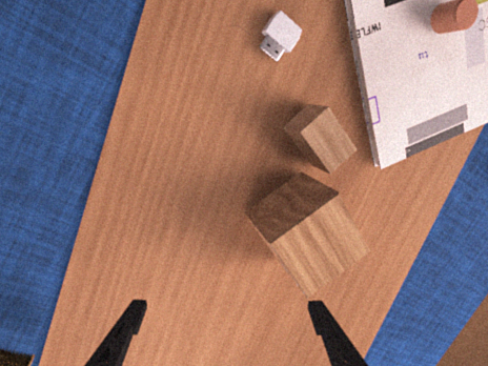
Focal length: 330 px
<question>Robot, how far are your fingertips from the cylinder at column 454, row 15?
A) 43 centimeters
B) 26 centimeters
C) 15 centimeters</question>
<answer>B</answer>
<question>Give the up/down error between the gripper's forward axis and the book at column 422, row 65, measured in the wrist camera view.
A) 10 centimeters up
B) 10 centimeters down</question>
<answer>A</answer>
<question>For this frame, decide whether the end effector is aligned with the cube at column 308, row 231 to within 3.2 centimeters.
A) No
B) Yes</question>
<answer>A</answer>
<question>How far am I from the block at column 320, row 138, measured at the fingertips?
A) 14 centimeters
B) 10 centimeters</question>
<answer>A</answer>
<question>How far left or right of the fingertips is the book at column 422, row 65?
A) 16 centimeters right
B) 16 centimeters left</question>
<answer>A</answer>
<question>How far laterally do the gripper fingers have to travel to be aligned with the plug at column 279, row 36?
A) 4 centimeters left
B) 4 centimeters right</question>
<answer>B</answer>
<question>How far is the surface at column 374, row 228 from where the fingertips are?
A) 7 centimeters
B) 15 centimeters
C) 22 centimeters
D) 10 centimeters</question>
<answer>C</answer>
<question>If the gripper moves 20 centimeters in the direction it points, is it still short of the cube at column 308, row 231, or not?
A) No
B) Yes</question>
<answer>A</answer>
